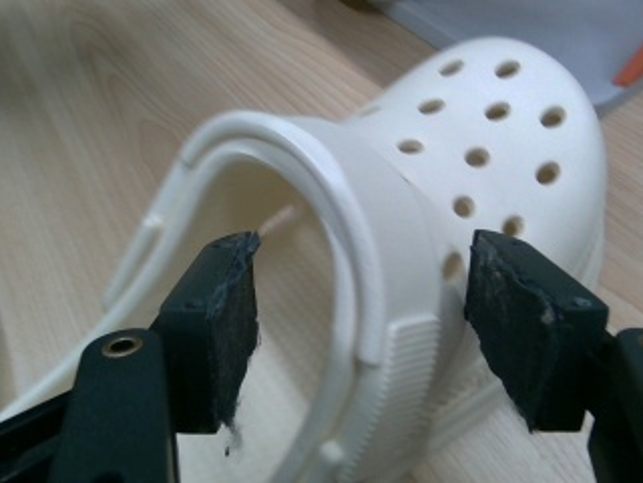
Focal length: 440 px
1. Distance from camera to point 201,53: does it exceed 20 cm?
Yep
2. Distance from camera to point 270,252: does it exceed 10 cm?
Yep
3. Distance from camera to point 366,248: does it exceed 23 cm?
Nope
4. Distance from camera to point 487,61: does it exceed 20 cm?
Nope
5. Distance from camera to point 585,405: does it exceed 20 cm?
Nope
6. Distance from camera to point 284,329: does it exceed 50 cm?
Nope
